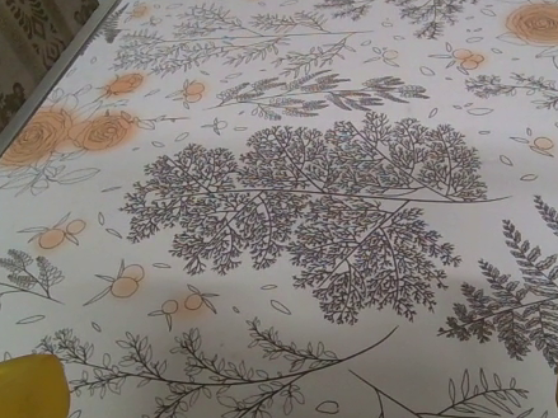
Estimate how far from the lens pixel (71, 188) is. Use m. 0.239 meters
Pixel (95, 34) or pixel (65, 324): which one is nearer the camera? Pixel (65, 324)
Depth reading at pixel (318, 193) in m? 0.210 meters
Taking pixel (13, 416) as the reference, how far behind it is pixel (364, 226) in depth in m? 0.114 meters
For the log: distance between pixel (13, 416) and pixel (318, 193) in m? 0.147 meters
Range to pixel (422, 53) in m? 0.257 meters
